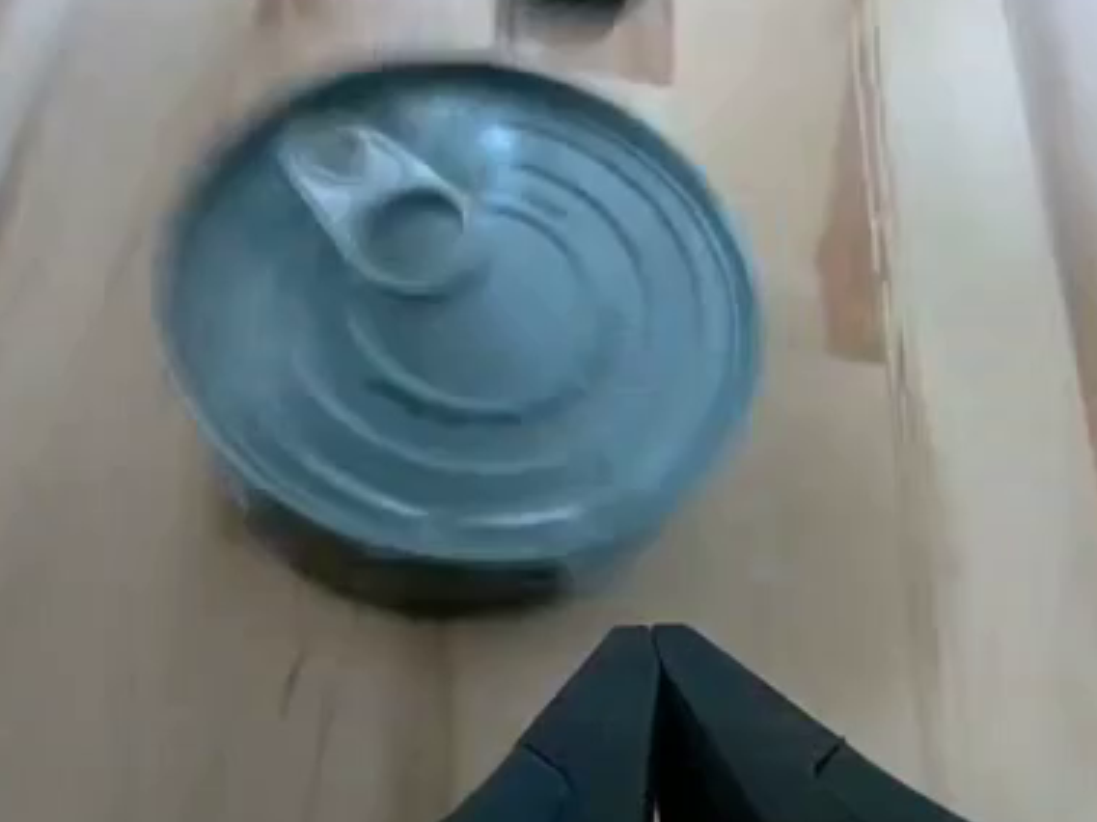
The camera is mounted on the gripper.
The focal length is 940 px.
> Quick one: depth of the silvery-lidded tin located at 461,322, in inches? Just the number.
5.4
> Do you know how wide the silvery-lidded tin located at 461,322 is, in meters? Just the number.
0.085
